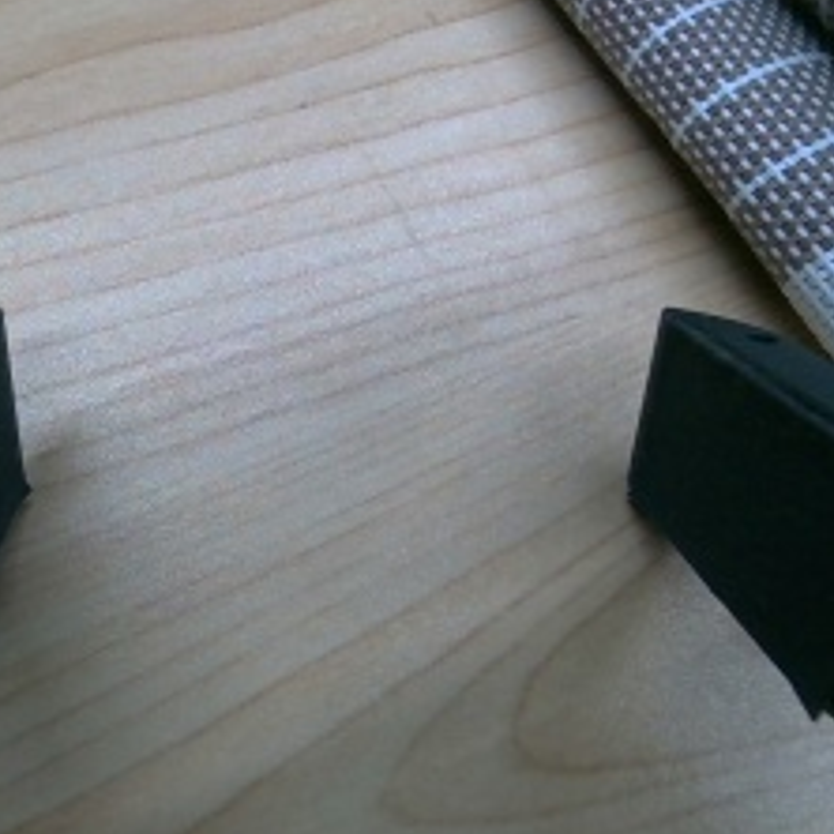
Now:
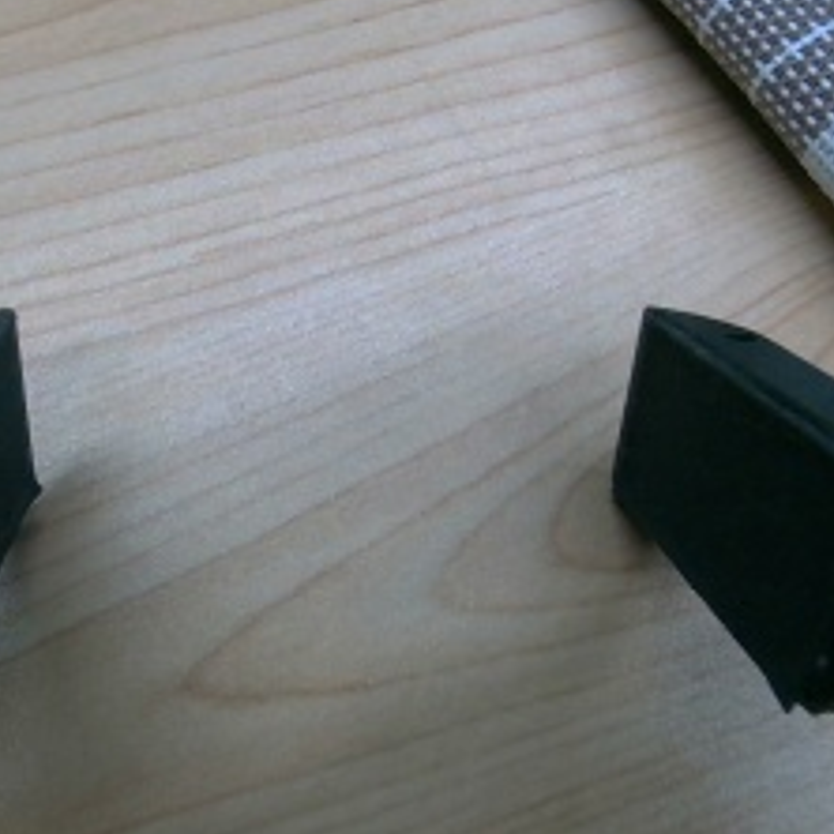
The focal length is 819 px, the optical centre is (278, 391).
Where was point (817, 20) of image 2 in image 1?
[801, 139]
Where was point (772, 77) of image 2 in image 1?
[752, 197]
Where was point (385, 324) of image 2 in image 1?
[328, 473]
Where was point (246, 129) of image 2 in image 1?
[177, 235]
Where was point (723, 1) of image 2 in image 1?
[700, 109]
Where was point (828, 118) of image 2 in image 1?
[813, 250]
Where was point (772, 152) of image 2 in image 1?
[747, 269]
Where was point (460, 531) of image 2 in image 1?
[409, 725]
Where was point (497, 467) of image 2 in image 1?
[451, 647]
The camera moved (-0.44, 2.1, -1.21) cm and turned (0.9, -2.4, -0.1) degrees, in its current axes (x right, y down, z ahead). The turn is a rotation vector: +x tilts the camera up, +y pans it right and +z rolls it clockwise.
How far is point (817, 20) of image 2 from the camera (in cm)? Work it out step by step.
Match in image 1: (801, 139)
Lens distortion: small
Corrected for the turn = (801, 139) rotated by (-0.9, 2.4, 0.1) degrees = (848, 147)
Disparity in y = 147 - 20 = 127 px
Pixels from centre = 147 - 391 = -244 px
Depth = (focal length * move down - pixels from centre * move ahead) / disparity = (819 * 2.1 - (-244) * (-1.21)) / 127 = (1719.9 - 295.24) / 127 = 1424.66 / 127 = 11.2 cm
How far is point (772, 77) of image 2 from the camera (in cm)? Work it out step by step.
Match in image 1: (752, 197)
Lens distortion: small
Corrected for the turn = (752, 197) rotated by (-0.9, 2.4, 0.1) degrees = (797, 207)
Disparity in y = 207 - 77 = 130 px
Pixels from centre = 207 - 391 = -184 px
Depth = (focal length * move down - pixels from centre * move ahead) / disparity = (819 * 2.1 - (-184) * (-1.21)) / 130 = (1719.9 - 222.64) / 130 = 1497.26 / 130 = 11.5 cm
